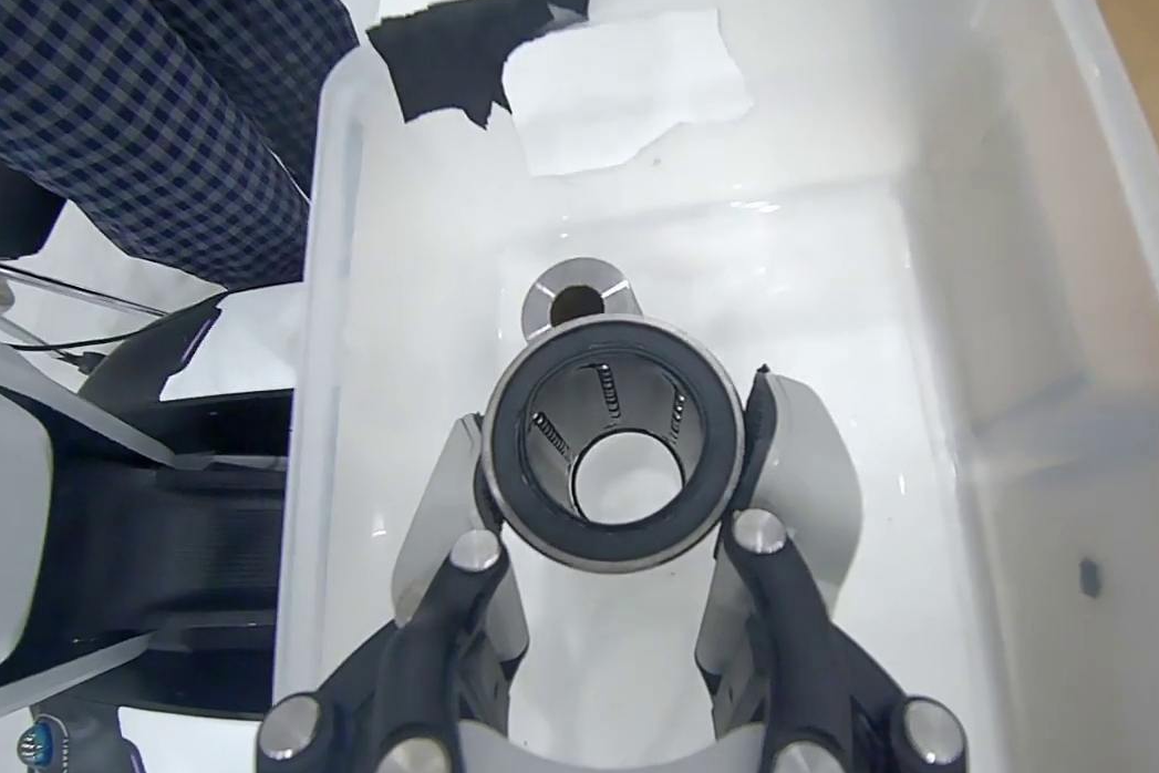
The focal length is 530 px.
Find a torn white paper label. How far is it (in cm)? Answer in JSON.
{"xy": [620, 90], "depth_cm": 16.0}
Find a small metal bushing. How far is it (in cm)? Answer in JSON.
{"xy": [580, 297], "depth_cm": 17.0}
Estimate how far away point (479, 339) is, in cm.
22.4
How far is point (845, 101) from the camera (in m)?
0.169
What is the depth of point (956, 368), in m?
0.179
